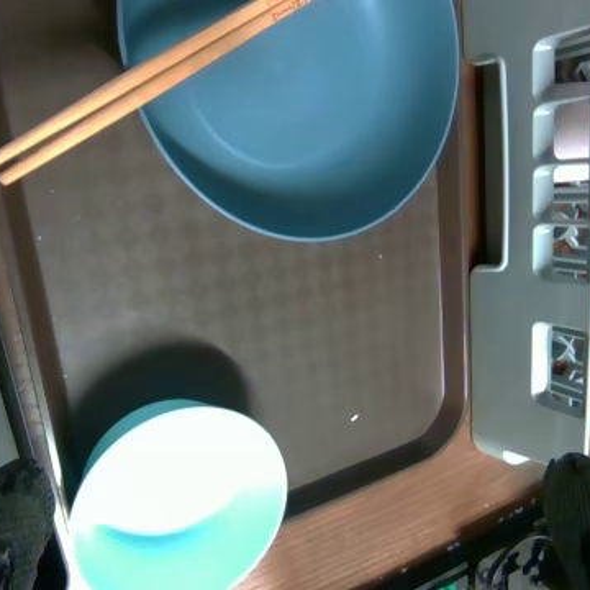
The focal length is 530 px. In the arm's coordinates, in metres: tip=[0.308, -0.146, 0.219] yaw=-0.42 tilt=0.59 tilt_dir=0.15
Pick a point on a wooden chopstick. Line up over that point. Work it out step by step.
Wooden chopstick: at (69, 113)
Going straight down, the gripper lands at: (88, 299)
Offset right in the image ≈ -0.013 m
Offset up in the image ≈ 0.088 m
Image right, in the arm's axes = (cos(yaw), sin(yaw)) = (cos(-0.42), sin(-0.42)) = (0.913, -0.408)
Image up, in the arm's axes = (-sin(yaw), cos(yaw)) = (0.408, 0.913)
Move = offset right × image right + offset up × image up = -0.013 × (0.913, -0.408) + 0.088 × (0.408, 0.913) = (0.024, 0.086) m
Goal = tip + move = (0.308, -0.146) + (0.024, 0.086) = (0.332, -0.060) m
Distance to move = √(0.024² + 0.086²) = 0.089 m
Lined up already (within 0.02 m)? 0.089 ≥ 0.02, so no
